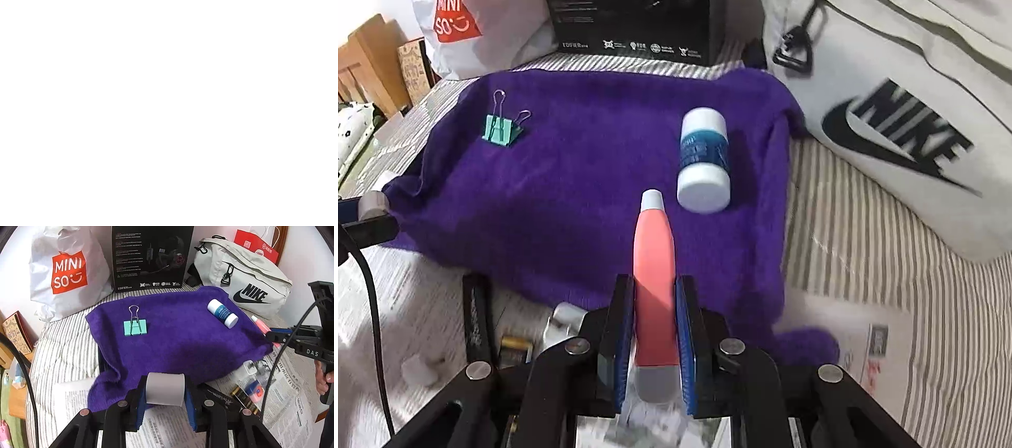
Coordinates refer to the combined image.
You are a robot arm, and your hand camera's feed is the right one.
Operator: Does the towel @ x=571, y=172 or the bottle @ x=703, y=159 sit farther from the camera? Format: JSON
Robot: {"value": "towel"}
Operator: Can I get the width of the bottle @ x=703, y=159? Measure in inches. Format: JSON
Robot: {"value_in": 1.3}
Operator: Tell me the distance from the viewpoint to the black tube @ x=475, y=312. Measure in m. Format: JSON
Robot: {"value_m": 0.189}
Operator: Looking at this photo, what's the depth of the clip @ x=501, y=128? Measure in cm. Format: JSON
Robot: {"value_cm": 28.6}
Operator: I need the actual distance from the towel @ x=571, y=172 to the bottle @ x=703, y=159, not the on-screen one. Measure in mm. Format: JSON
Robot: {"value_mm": 114}
